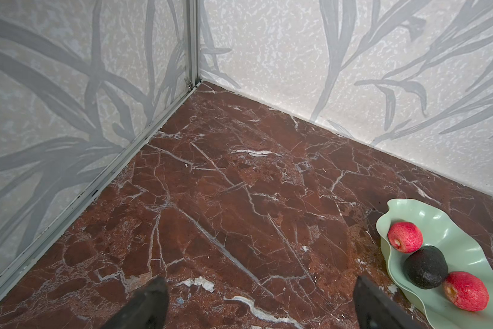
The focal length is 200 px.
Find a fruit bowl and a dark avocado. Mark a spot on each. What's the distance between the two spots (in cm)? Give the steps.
Fruit bowl: at (482, 326), depth: about 32.0 cm
Dark avocado: at (426, 270), depth: about 34.8 cm
Difference in the image plane: about 9.7 cm
Depth difference = 34.8 - 32.0 = 2.8 cm
Total distance = sqrt(difference in the image plane^2 + depth difference^2) = sqrt(9.7^2 + 2.8^2) = 10.1 cm
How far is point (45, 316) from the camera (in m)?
0.247
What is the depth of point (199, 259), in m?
0.324
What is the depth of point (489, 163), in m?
0.585
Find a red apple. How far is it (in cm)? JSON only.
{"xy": [466, 290], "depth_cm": 33.3}
